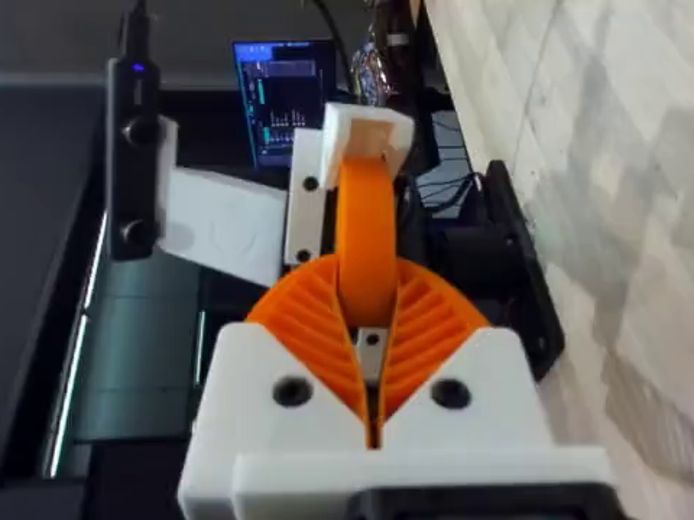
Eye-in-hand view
Say how far the surface at (352, 293) is from the surface at (146, 162).
19.7 centimetres
Compute the norm of the vector from the surface at (139, 204) to the surface at (476, 200).
36.2 centimetres
How far is the surface at (344, 145) from where the picture was taken?
14.7 centimetres
So how far away from us is the surface at (204, 205) in this picture?
28.9 centimetres
closest to cam between the surface at (146, 162) and the surface at (476, 200)?
the surface at (146, 162)
the depth at the surface at (352, 293)?
11.6 centimetres
